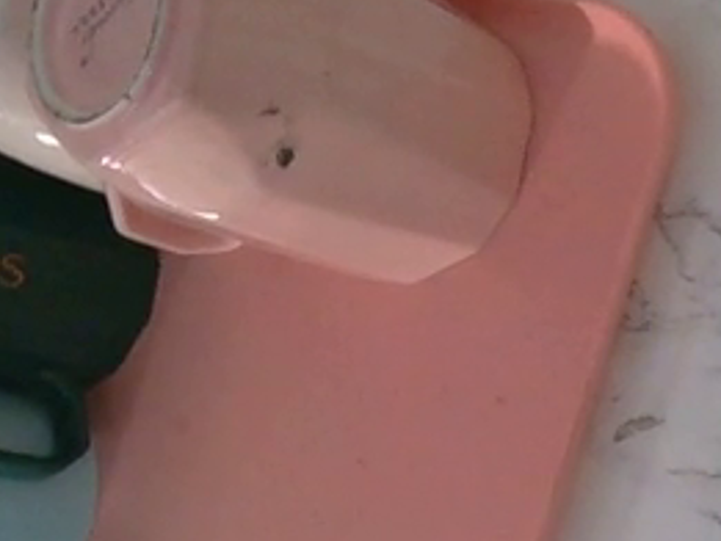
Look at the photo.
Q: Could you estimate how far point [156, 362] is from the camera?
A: 40.1 cm
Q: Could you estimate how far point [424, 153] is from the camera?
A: 28.1 cm
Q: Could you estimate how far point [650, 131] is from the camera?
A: 28.5 cm
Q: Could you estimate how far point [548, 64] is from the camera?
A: 31.0 cm
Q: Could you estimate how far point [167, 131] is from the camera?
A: 24.4 cm
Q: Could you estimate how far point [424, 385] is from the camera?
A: 32.3 cm
